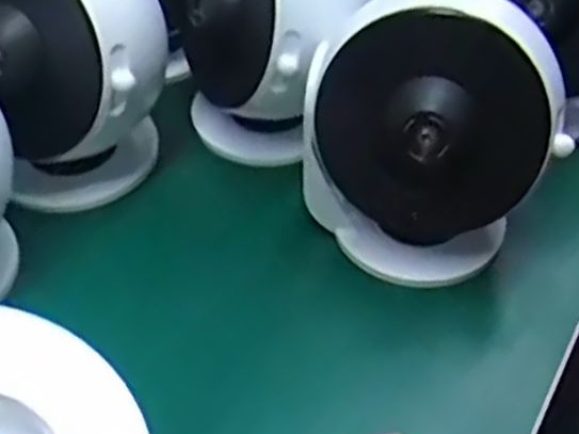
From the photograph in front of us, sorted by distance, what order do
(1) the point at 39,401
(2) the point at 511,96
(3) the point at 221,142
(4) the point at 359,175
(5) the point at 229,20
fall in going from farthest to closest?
(3) the point at 221,142 → (5) the point at 229,20 → (4) the point at 359,175 → (2) the point at 511,96 → (1) the point at 39,401

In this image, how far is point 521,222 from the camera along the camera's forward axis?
429mm

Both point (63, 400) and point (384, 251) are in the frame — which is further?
point (384, 251)

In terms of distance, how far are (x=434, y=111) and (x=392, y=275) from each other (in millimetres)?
97

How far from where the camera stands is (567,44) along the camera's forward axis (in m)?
0.393

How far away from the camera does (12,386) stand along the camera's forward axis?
0.640 ft

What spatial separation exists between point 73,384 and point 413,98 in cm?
17.7

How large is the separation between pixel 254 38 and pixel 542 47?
13.0cm

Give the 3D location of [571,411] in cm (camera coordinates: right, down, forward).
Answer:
(24.8, 17.1, 68.5)

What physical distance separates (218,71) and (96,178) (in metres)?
0.083

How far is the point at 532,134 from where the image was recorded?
12.40 inches

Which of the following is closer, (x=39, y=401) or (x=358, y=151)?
(x=39, y=401)

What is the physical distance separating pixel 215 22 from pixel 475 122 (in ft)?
0.472

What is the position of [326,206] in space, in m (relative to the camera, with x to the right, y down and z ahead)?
(0.018, -0.005, 0.386)

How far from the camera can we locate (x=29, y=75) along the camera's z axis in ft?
1.213

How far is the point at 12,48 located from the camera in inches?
14.45

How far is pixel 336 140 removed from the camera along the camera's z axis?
13.40 inches

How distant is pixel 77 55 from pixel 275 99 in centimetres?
8.9

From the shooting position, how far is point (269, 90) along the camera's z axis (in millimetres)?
378

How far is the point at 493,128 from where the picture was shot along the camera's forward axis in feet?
1.042

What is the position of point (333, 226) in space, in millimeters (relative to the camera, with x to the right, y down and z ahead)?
(21, 5, 390)

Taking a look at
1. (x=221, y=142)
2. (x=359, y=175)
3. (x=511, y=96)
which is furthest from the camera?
(x=221, y=142)

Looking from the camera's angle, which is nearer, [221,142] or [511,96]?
[511,96]
